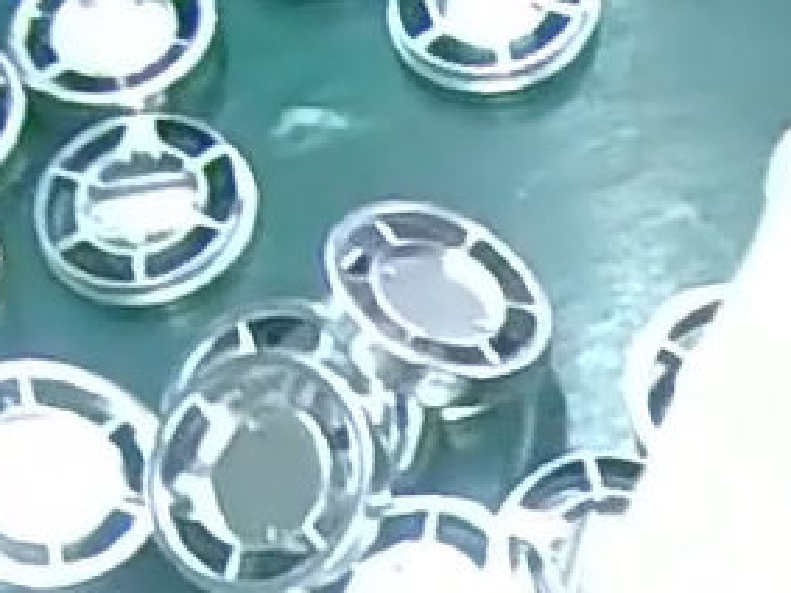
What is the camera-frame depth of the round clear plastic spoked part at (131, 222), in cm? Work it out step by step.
Opposite edges: (32, 210), (259, 210)
Physical size across the line of sight ~ 4.2 cm
Apparent size = 259 - 32 = 227 px
Focal length ~ 1860 px
Depth = focal length * physical size / apparent size = 1860 * 4.2 / 227 = 34.4 cm
